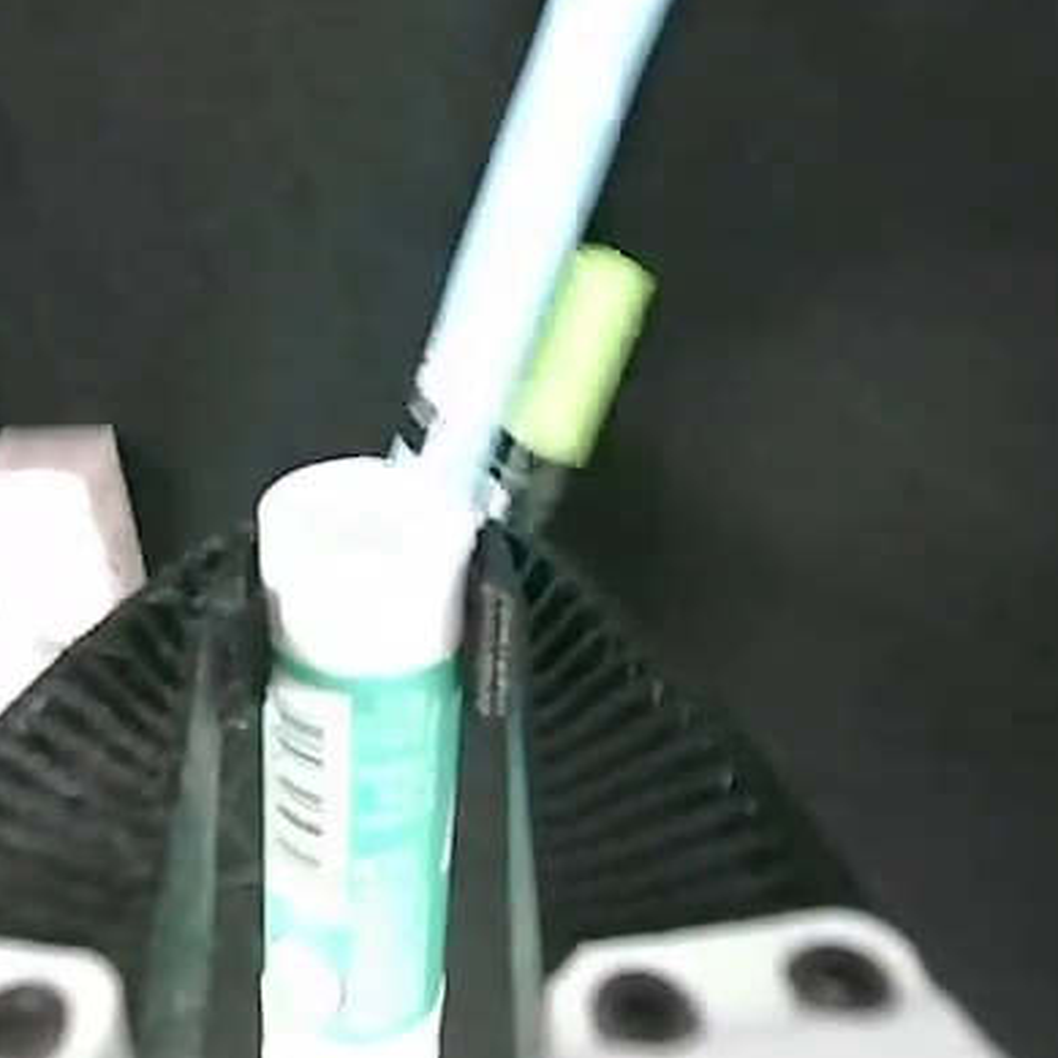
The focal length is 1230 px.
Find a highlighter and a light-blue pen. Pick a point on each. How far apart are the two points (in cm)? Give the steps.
Highlighter: pixel (572, 349), depth ≈ 15.1 cm
Light-blue pen: pixel (572, 99), depth ≈ 13.5 cm
Offset across the image ≈ 2.7 cm
Depth offset = 15.1 − 13.5 = 1.6 cm
Total distance = √(offset across the image² + depth offset²) = √(2.7² + 1.6²) = 3.1 cm
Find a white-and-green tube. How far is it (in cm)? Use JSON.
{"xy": [363, 779], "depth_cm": 13.0}
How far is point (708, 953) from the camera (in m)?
0.08
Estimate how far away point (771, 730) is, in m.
0.18
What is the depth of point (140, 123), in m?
0.15
